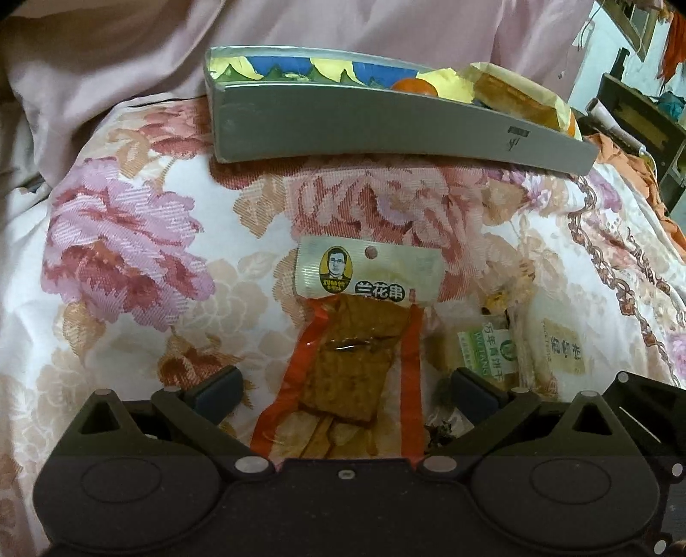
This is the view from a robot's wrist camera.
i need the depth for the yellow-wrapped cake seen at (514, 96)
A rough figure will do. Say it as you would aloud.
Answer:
two hundred thirty millimetres
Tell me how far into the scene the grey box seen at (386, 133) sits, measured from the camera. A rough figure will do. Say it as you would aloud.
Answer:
one hundred forty-five millimetres
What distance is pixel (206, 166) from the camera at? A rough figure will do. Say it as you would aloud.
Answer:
one hundred forty-three millimetres
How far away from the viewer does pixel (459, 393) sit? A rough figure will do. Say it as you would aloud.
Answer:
one hundred twenty-four millimetres
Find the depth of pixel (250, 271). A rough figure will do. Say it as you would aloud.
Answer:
one hundred sixty-six millimetres
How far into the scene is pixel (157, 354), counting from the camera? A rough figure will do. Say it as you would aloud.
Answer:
one hundred thirty millimetres
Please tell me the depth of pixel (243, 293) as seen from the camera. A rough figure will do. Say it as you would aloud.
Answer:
one hundred sixty-two millimetres
